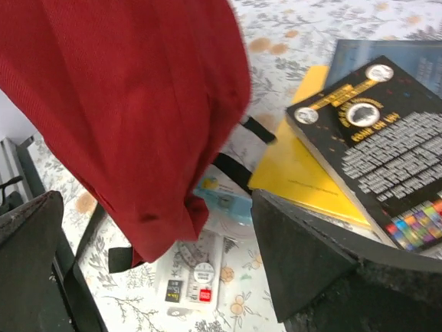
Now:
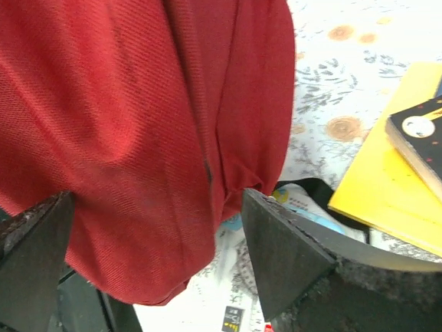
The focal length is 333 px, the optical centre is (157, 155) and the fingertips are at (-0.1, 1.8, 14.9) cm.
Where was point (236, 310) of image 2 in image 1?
[177, 282]
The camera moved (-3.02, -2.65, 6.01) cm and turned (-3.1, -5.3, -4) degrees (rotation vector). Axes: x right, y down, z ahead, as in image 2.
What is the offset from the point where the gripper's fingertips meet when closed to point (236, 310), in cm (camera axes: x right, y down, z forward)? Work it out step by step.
Same point in image 1: (177, 282)
Lens distortion: small
Without the rotation = (177, 282) rotated by (3.1, 5.3, 4) degrees = (199, 265)
Shift in y = 265 - 310 = -45 px
Pixels from centre = 265 - 155 = 110 px
Depth = (focal length * move down - pixels from centre * move ahead) / shift = (333 * (-2.65) - 110 * 6.01) / (-45) = (-882.45 - 661.1) / (-45) = -1543.55 / (-45) = 34.3 cm
Right of the camera ~ 8.1 cm
Down from the camera ~ 16.1 cm
From the fingertips = (right, down, depth) - fingertips = (8.1, 16.1, 34.3) - (-0.1, 1.8, 14.9) = (8.2, 14.3, 19.4) cm
Is that point where the fingertips would close? no
